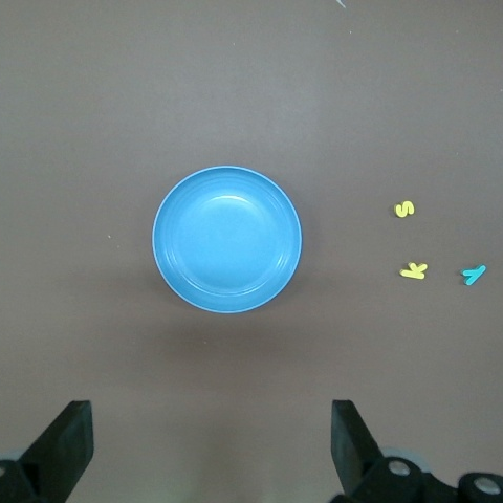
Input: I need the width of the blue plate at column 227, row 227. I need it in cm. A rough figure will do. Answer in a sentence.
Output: In reality, the blue plate at column 227, row 227 is 20 cm wide.
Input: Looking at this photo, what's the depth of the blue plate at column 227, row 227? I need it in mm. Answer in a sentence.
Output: The z-distance from the camera to the blue plate at column 227, row 227 is 551 mm.
